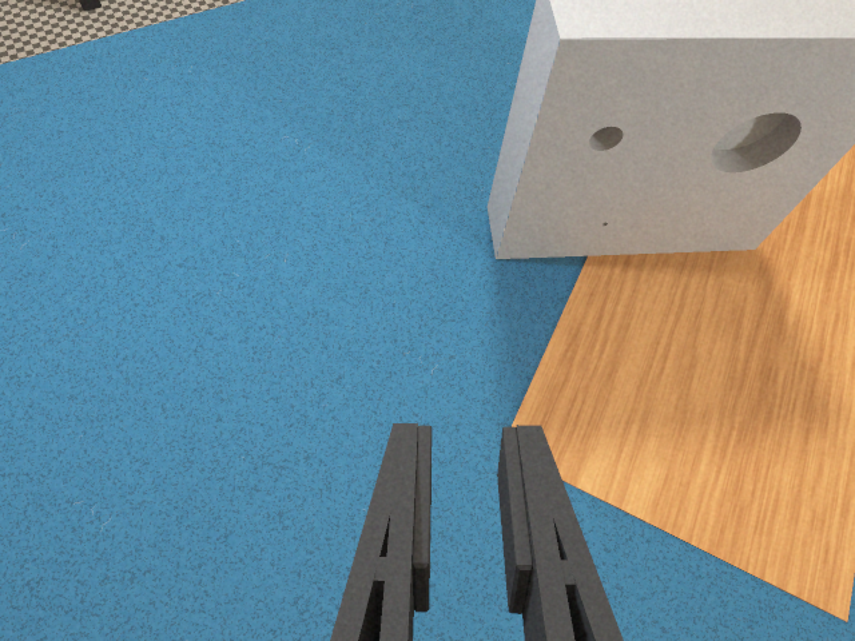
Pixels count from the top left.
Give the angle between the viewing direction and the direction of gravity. Around 28°.
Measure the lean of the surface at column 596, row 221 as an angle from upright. Around 0°.
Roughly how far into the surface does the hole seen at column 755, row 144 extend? Around 21 millimetres.
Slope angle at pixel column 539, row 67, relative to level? Around 90°.
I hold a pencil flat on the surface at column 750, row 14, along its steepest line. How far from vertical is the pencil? Around 90°.
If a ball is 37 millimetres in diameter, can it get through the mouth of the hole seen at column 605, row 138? No.
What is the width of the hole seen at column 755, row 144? Around 53 millimetres.
